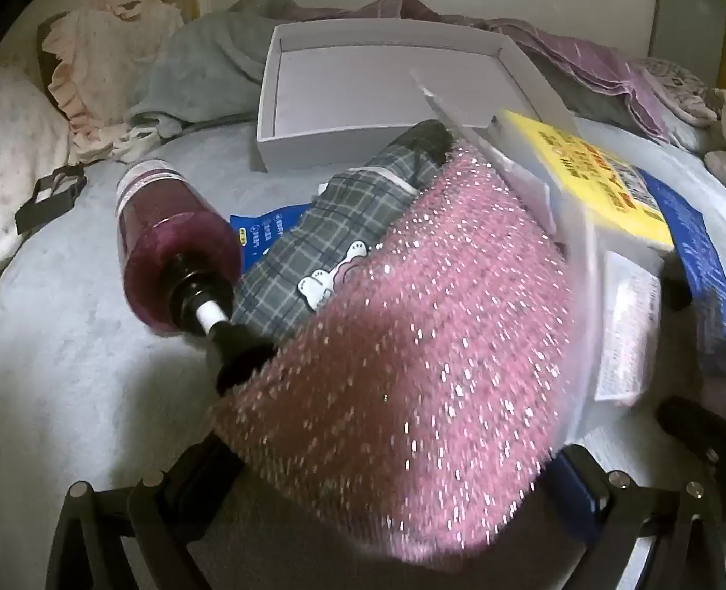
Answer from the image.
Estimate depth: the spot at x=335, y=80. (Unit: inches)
Somewhere near 10.1 in.
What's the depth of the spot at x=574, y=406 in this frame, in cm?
That's 7.5 cm.
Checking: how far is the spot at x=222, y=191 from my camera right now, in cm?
About 20.8 cm from the camera.
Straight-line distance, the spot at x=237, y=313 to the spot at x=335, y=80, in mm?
About 262 mm, straight-line.
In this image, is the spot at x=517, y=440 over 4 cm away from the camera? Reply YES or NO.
YES
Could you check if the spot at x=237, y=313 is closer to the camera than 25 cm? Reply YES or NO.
YES
